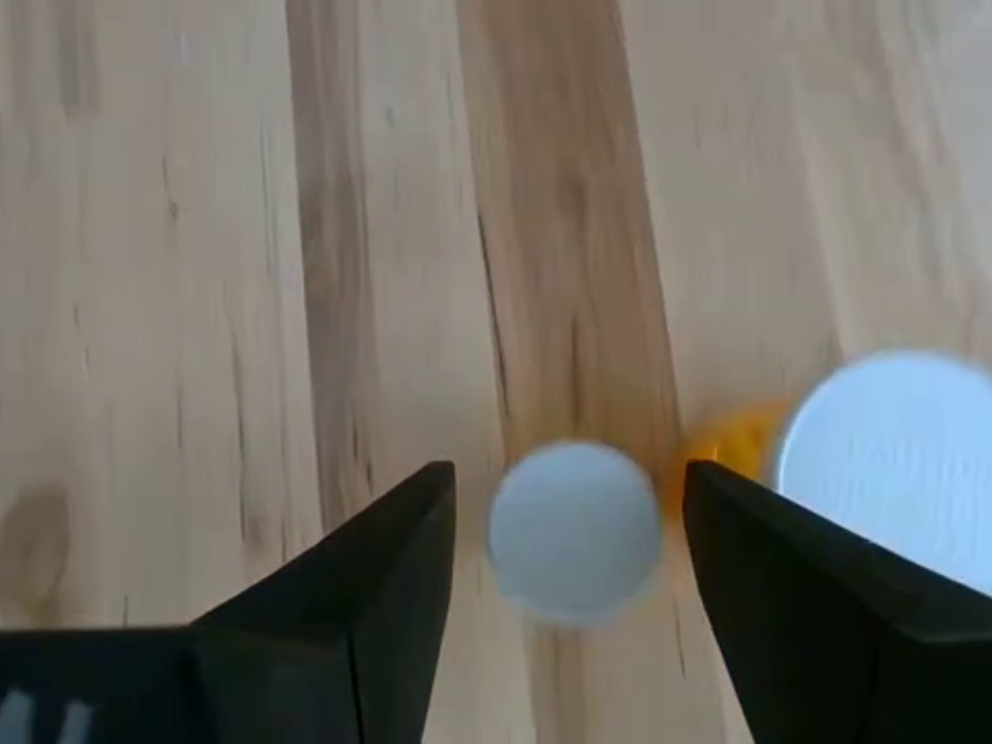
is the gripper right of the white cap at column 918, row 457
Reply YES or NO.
NO
